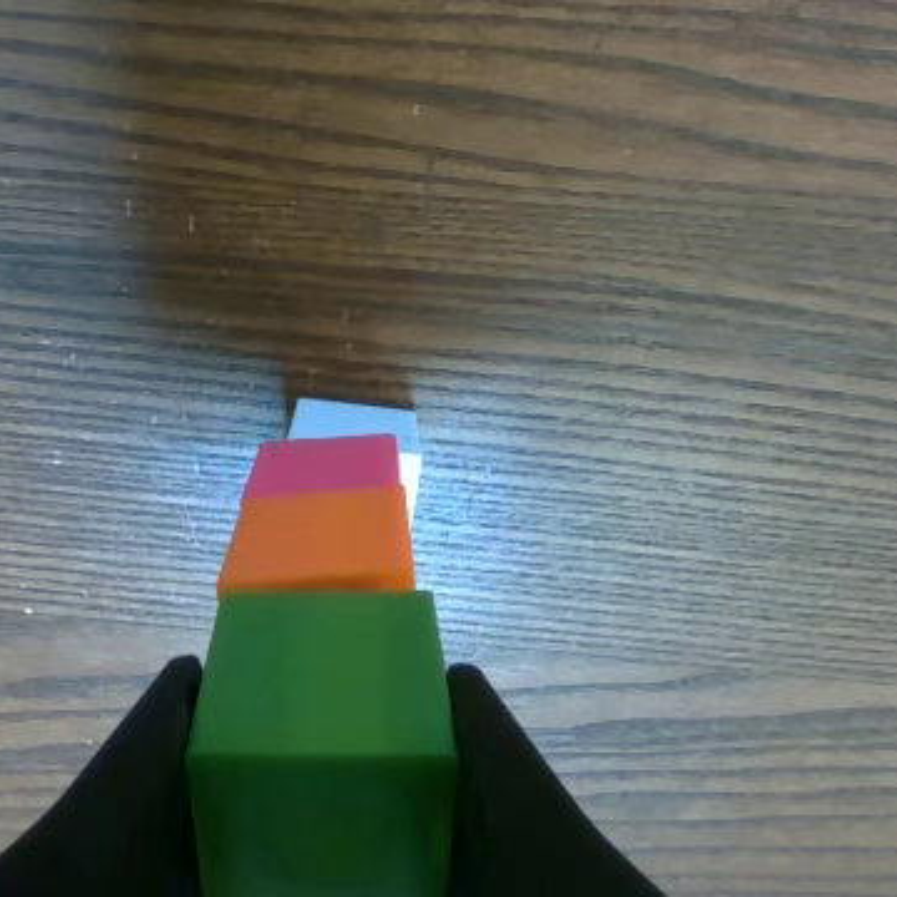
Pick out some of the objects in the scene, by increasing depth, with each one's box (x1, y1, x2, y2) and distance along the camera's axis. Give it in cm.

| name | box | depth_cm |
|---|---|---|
| orange block | [217, 483, 416, 596] | 11.2 |
| pink block | [244, 434, 401, 501] | 13.8 |
| light blue block | [289, 399, 421, 453] | 17.5 |

